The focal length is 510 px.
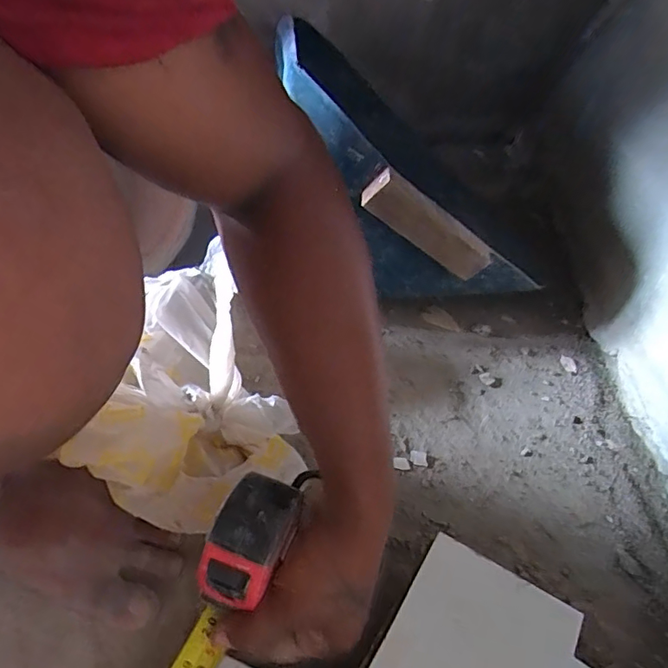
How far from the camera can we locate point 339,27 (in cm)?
70.6

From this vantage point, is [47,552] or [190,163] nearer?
[190,163]

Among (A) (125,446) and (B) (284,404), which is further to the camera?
(B) (284,404)

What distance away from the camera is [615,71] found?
2.330ft

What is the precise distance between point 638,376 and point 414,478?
260 millimetres

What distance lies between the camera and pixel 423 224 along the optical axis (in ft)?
1.60

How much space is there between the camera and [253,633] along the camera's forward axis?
292 mm

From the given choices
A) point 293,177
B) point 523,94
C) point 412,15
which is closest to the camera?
point 293,177

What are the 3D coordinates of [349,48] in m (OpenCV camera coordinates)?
(0.022, -0.413, 0.740)

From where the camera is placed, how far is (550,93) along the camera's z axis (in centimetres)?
78.1

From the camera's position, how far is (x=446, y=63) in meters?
0.74

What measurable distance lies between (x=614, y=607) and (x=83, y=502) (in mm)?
409

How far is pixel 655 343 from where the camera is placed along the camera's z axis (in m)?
0.50

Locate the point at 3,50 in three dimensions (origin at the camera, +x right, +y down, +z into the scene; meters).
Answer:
(-0.073, -0.062, 0.113)

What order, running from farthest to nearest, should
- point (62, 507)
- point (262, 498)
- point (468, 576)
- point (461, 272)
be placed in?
point (461, 272), point (62, 507), point (468, 576), point (262, 498)

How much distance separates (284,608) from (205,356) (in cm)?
27.6

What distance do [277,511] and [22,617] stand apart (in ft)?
0.74

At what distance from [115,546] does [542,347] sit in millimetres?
478

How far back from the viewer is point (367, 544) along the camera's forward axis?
27.6 centimetres

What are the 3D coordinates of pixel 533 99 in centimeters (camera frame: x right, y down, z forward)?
(31.0, -36.4, 79.7)

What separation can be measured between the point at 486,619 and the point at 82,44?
0.35m

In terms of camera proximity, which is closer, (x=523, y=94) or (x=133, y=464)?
(x=133, y=464)

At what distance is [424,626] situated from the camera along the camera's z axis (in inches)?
12.30
